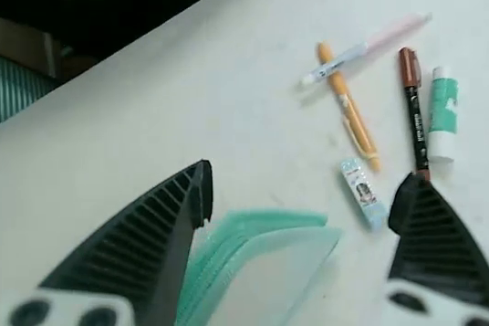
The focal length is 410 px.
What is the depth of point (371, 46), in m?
0.396
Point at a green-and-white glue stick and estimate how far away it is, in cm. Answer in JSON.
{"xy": [443, 114], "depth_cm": 34.1}
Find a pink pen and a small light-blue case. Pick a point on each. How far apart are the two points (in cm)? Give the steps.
Pink pen: pixel (372, 46), depth ≈ 39.6 cm
Small light-blue case: pixel (362, 189), depth ≈ 35.0 cm
Difference across the image ≈ 13.1 cm
Depth difference = 39.6 - 35.0 = 4.6 cm
Straight-line distance = √(difference across the image² + depth difference²) = √(13.1² + 4.6²) = 13.9 cm
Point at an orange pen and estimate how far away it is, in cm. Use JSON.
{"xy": [349, 110], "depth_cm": 37.5}
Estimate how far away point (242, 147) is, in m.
0.414
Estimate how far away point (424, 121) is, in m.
0.358
